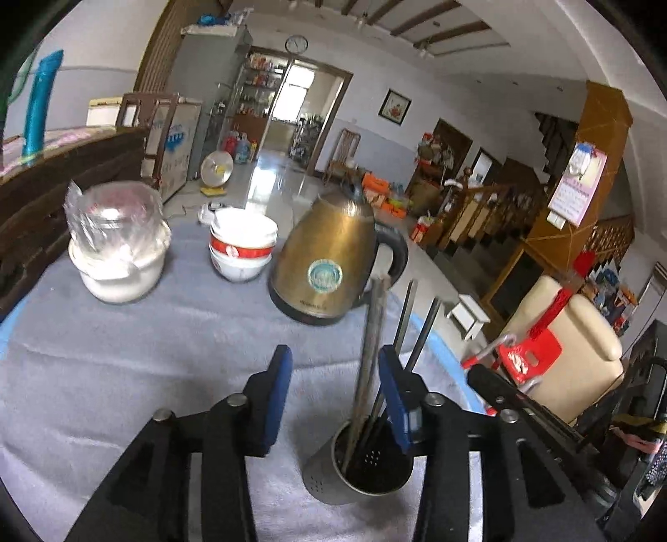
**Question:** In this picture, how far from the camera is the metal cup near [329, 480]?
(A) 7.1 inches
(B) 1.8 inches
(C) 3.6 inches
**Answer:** (A) 7.1 inches

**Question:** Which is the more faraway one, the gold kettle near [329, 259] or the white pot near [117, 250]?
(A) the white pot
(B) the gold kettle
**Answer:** (B) the gold kettle

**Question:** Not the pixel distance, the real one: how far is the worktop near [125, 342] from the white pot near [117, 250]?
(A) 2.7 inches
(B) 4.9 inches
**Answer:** (B) 4.9 inches

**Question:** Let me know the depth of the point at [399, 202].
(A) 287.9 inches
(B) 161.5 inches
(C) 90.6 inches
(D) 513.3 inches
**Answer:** (B) 161.5 inches

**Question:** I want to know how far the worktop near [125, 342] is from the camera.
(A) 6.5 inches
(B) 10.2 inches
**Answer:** (B) 10.2 inches

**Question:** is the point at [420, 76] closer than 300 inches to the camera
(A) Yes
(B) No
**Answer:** (A) Yes

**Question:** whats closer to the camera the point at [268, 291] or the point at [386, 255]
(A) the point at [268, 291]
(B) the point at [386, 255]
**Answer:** (A) the point at [268, 291]

